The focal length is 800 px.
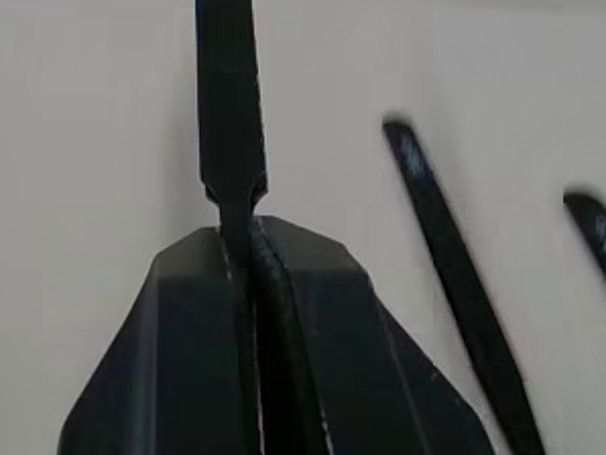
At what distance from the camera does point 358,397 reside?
0.219ft

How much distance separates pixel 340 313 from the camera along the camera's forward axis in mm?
74

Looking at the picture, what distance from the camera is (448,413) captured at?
0.224 ft

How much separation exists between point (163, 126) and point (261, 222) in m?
0.079

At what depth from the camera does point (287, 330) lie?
73mm

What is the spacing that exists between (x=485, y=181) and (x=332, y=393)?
11.1cm

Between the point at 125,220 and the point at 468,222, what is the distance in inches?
2.60

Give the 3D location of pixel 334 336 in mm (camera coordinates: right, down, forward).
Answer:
(2, 9, 71)

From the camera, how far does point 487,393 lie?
0.454 ft

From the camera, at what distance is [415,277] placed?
153mm

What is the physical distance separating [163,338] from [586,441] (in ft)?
0.292

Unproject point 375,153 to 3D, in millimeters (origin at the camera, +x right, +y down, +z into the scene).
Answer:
(14, -16, 173)

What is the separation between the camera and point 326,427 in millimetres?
64

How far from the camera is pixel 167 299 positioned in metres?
0.071

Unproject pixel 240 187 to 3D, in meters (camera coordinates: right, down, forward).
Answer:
(-0.008, -0.005, 0.098)

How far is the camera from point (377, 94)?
0.187m

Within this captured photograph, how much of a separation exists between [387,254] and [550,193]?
0.038m
